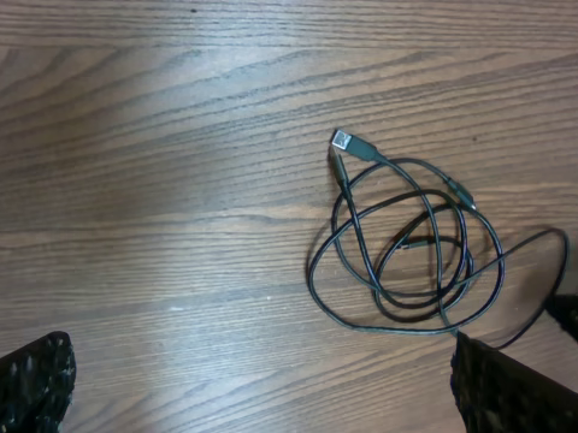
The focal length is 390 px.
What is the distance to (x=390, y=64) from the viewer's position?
31.4 centimetres

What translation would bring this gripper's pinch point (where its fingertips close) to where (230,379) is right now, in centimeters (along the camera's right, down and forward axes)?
(-4.9, 11.8, 26.5)

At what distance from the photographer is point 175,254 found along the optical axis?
30.9 centimetres

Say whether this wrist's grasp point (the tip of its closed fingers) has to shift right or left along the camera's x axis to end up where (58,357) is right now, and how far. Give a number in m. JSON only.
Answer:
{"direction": "left", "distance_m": 0.046}

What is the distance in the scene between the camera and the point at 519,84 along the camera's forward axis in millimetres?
355

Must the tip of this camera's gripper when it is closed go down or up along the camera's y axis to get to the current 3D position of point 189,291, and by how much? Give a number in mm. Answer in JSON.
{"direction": "down", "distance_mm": 29}

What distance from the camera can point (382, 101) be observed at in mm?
321

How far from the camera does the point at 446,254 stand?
38.9cm

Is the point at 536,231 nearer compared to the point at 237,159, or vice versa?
the point at 237,159

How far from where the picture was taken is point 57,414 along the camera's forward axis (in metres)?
0.09

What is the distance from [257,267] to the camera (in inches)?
13.12

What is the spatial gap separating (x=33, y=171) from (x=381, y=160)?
0.27 meters

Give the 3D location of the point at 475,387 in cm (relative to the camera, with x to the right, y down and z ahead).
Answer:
(4.1, 3.8, 8.8)

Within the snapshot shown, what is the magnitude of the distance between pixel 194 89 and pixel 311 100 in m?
0.09

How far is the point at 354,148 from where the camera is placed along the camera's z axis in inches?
12.74

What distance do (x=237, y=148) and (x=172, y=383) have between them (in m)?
0.22

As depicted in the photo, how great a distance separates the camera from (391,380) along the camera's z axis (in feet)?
1.38

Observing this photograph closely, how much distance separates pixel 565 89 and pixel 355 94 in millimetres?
210

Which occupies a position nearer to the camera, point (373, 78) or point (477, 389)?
point (477, 389)

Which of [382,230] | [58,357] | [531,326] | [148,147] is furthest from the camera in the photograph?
[531,326]

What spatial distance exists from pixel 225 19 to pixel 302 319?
0.26m

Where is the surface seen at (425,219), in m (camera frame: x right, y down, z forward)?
(0.125, 0.003, 0.367)

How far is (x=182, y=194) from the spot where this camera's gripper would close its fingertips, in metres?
0.22

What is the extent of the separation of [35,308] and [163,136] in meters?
0.17

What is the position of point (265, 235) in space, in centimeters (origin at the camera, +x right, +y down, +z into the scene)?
(-2.0, 1.6, 32.7)

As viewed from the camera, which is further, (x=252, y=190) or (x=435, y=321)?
(x=435, y=321)

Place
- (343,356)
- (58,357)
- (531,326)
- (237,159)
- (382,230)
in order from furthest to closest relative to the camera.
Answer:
(531,326)
(343,356)
(382,230)
(237,159)
(58,357)
